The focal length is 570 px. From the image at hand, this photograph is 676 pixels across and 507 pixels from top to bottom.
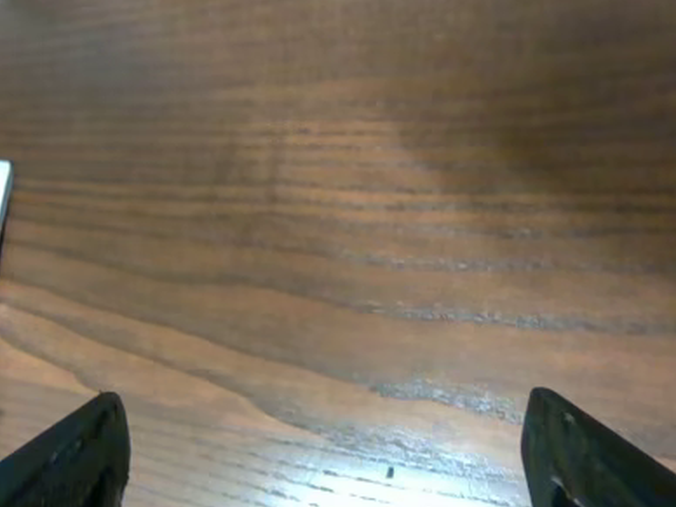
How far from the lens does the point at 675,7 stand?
16.3 centimetres

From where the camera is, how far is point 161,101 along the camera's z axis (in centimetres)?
22.8

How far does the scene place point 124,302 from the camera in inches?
9.09

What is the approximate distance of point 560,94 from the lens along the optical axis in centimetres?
17.4

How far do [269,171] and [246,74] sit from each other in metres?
0.040

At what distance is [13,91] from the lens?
0.260 meters

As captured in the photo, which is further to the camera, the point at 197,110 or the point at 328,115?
the point at 197,110

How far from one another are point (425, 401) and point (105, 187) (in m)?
0.157

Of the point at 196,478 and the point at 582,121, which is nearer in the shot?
the point at 582,121

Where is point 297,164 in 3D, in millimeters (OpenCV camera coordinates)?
(-15, -32, 205)

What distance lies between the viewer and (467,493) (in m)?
0.179

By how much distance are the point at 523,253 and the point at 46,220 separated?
0.202 meters

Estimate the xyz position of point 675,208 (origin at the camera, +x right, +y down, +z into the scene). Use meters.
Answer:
(0.095, -0.013, 0.161)

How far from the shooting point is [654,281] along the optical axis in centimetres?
16.3

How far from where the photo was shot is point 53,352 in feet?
0.801

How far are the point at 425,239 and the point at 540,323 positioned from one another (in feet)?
0.142

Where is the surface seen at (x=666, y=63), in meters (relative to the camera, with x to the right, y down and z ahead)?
(0.094, -0.055, 0.163)

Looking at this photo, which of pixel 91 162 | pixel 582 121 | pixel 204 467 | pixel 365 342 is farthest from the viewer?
pixel 91 162

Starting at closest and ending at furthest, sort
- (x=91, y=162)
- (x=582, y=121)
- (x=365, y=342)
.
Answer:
1. (x=582, y=121)
2. (x=365, y=342)
3. (x=91, y=162)

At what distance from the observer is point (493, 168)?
0.590ft

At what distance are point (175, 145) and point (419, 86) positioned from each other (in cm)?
10.0

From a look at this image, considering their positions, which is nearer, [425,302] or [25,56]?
[425,302]

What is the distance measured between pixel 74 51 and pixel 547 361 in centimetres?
23.3
